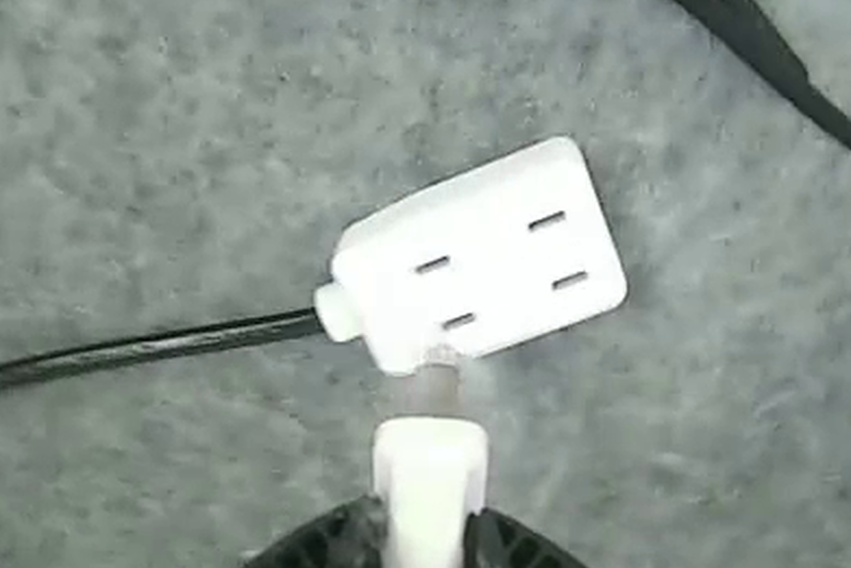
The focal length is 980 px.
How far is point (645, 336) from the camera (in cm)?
21.1
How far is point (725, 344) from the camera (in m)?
0.21
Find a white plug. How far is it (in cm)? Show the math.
Location: (495, 257)
Edges: (325, 326), (602, 215)
Apparent size = sqrt((602 - 325)**2 + (326 - 215)**2) = 298 px
Actual size ~ 5.6 cm
Depth = focal length * actual size / apparent size = 980 * 5.6 / 298 = 18.4 cm
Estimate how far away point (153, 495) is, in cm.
21.5
